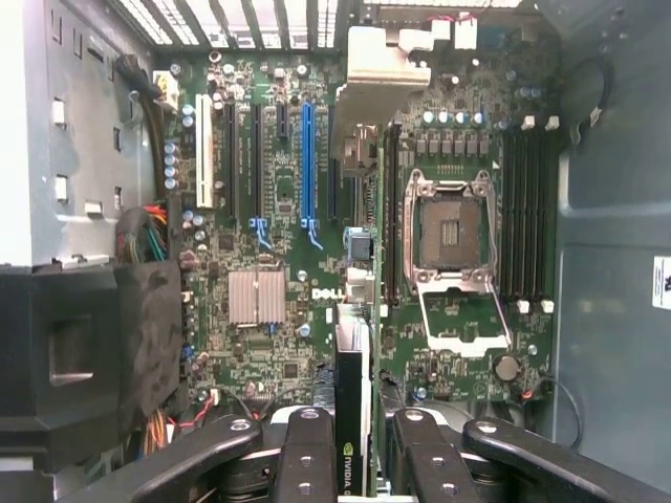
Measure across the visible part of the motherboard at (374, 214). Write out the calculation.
Real size: about 30.3 cm
Edge pixels: (184, 214), (554, 214)
Size in the image = 554 - 184 = 370 px
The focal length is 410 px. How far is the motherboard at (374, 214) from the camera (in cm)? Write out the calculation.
Depth = focal length * real size / size in the image = 410 * 30.3 / 370 = 33.6 cm
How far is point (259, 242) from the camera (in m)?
0.33
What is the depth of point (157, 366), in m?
0.27
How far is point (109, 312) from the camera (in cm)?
21.6
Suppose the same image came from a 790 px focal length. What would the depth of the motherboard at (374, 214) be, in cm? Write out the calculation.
Depth = focal length * real size / size in the image = 790 * 30.3 / 370 = 64.7 cm
